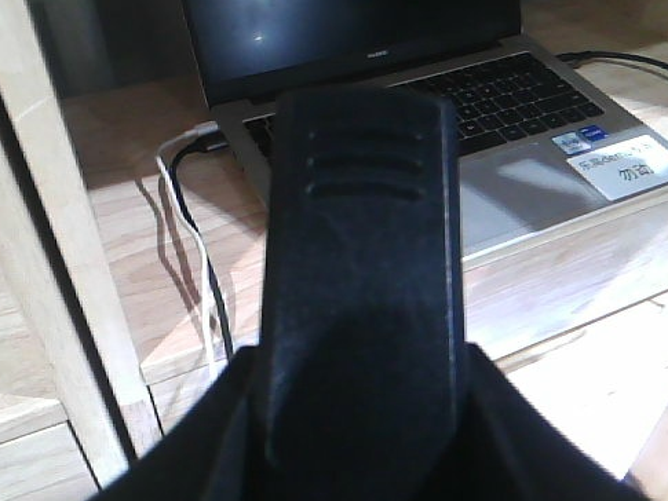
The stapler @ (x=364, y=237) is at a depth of 10cm.
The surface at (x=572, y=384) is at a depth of 67cm.
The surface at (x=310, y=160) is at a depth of 11cm.
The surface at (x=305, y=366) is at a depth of 10cm.
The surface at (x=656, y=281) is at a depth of 60cm.
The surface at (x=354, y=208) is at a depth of 10cm.
